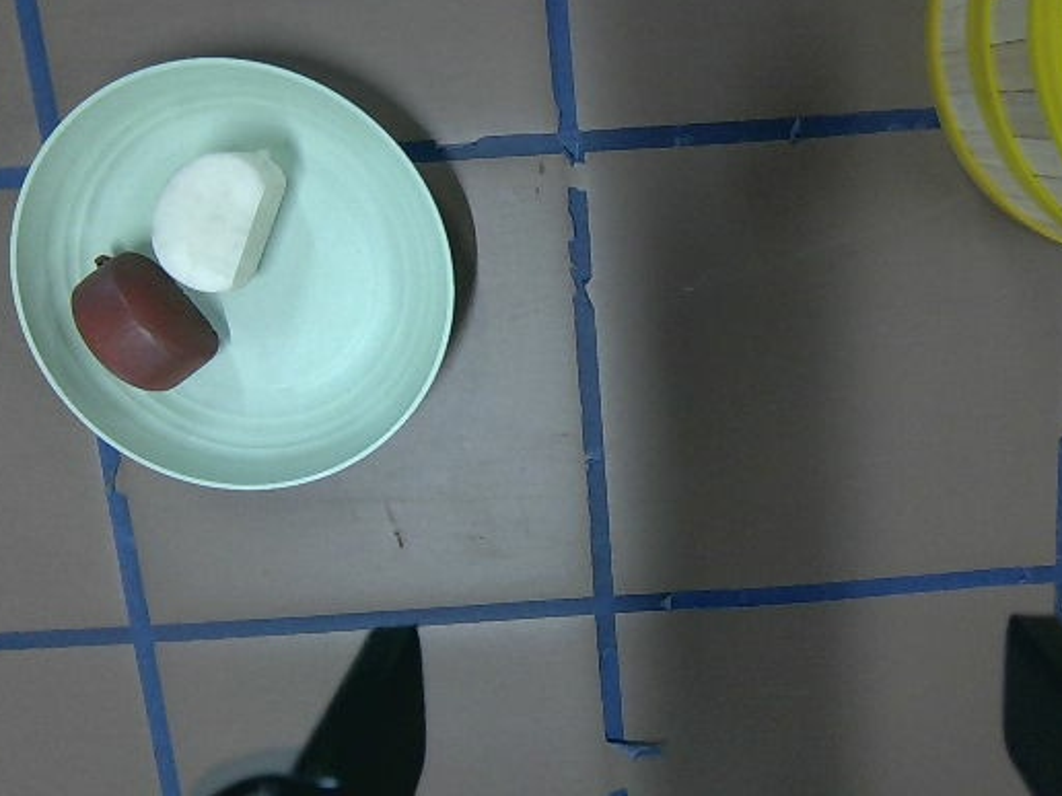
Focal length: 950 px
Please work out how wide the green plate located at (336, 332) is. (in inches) My estimate is 7.8in.
